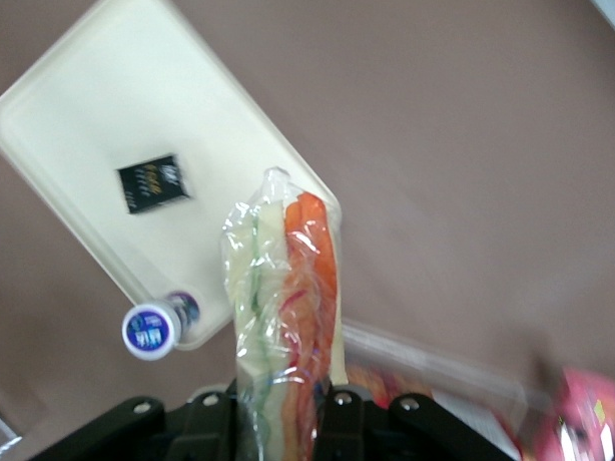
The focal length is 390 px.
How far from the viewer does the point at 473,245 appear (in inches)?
17.89

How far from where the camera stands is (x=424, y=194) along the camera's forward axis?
456mm

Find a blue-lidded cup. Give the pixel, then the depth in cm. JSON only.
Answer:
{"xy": [150, 332], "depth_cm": 39.0}

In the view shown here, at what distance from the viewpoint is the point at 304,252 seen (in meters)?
0.147

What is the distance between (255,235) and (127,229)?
0.375 m

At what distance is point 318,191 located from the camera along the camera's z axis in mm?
460

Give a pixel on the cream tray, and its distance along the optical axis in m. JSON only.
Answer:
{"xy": [100, 103], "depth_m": 0.471}

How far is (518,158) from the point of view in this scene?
17.71 inches

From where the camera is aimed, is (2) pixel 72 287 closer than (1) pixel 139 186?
No

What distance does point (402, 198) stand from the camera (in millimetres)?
457

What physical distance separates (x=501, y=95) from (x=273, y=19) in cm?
28.4

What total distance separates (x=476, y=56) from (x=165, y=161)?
0.382 m

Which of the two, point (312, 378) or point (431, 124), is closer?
point (312, 378)

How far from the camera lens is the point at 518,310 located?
0.453 m

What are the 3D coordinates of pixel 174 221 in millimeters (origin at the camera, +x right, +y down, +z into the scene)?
(-160, -10, 469)

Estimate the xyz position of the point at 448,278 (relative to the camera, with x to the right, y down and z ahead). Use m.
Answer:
(0.168, 0.057, 0.457)

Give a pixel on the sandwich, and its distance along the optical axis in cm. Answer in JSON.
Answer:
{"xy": [284, 304], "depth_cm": 13.7}

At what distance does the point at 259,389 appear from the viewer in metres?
0.126

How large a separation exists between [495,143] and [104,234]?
48.3 cm

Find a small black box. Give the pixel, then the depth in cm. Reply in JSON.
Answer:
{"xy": [154, 183], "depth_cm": 44.4}

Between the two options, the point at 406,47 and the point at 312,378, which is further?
the point at 406,47
